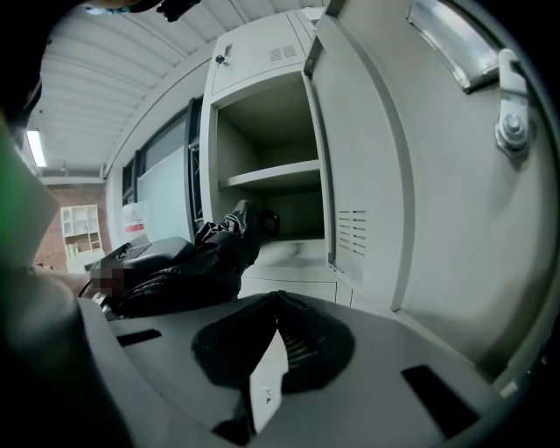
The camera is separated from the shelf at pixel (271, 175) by 28.4 cm.
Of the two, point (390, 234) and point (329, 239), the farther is point (329, 239).
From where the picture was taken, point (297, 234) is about 58.6 cm away.
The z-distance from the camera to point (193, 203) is 120.8 cm.
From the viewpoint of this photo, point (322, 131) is 20.8 cm away.
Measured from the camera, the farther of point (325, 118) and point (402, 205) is point (325, 118).
